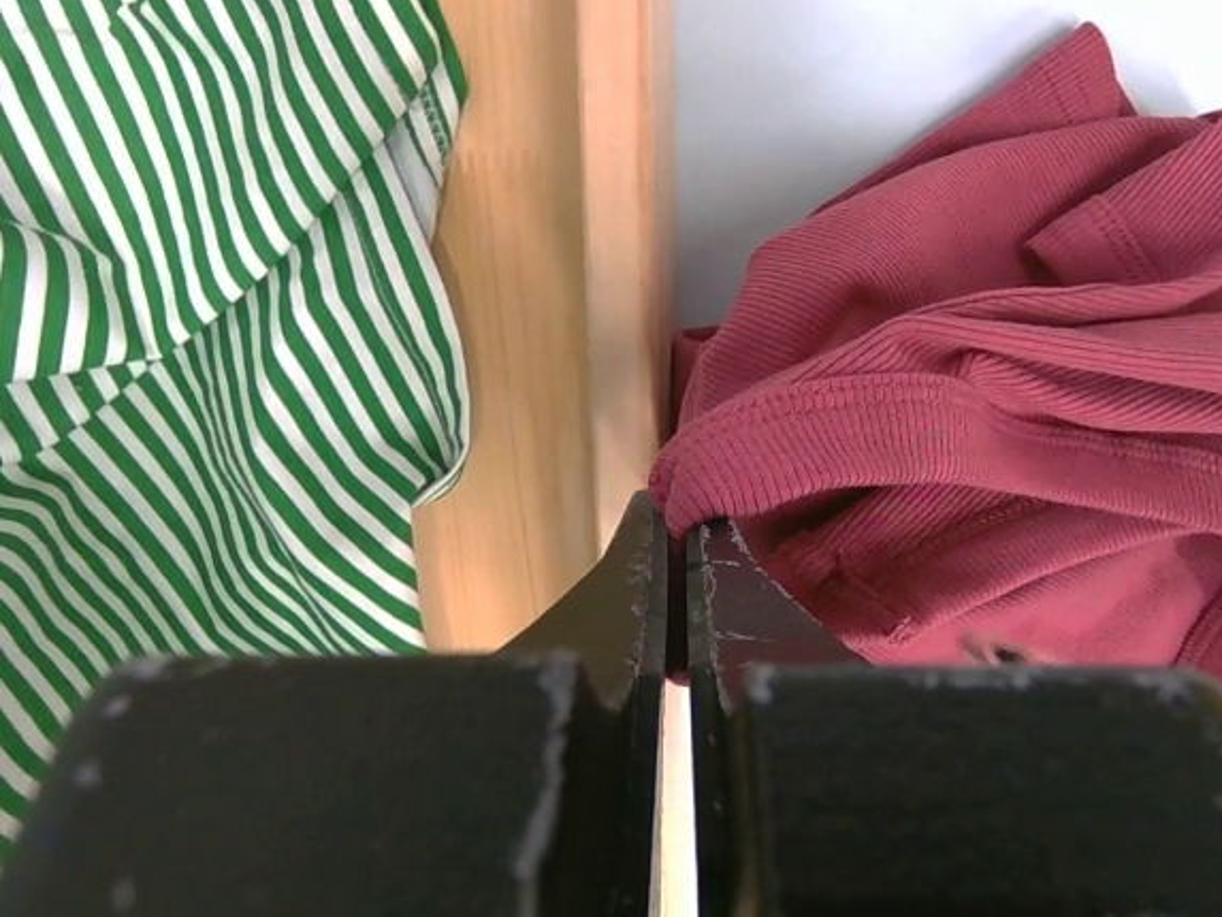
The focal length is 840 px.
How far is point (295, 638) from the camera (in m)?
0.258
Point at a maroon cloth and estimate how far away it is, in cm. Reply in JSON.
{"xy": [1035, 395], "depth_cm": 15.7}
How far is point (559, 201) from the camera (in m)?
0.241
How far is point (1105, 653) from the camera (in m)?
0.236
